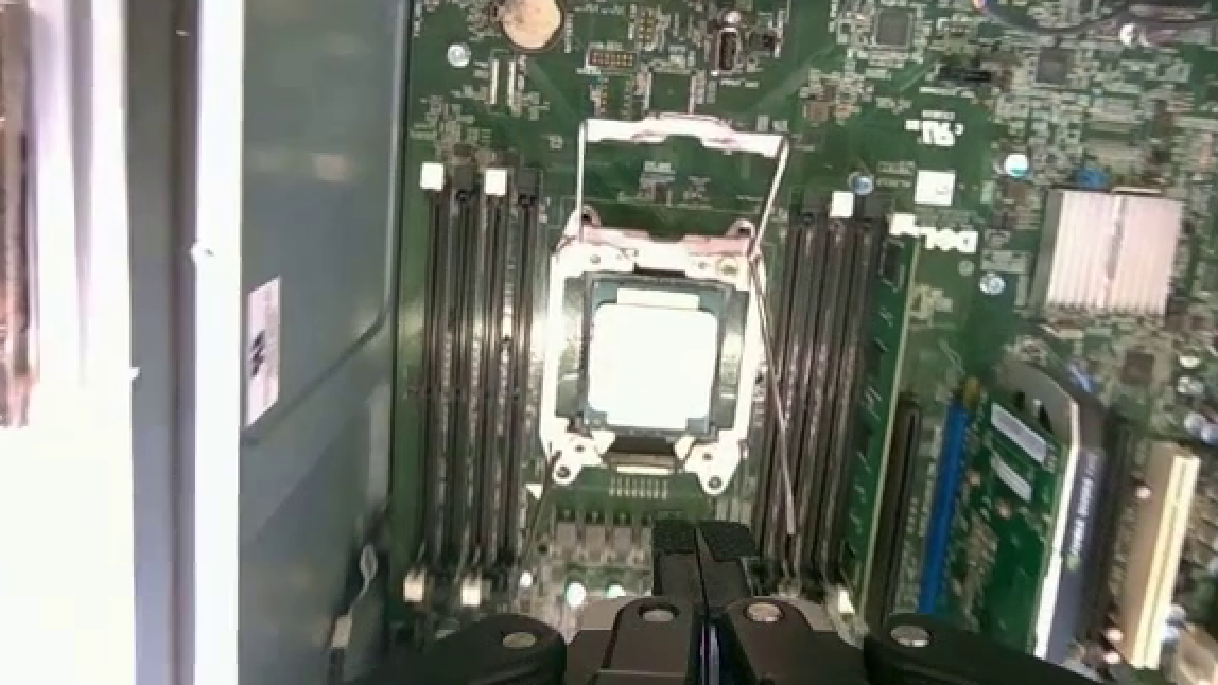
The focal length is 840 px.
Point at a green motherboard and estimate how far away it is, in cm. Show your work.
Position in the image: (932, 126)
Opposite edges: (400, 274), (1215, 340)
Size in the image = √((1215 - 400)² + (340 - 274)²) = 818 px
Actual size ≈ 30.4 cm
Distance from the camera = focal length × actual size / size in the image = 840 × 30.4 / 818 = 31.2 cm
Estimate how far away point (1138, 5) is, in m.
0.291
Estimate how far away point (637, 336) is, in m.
0.297
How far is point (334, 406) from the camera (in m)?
0.246
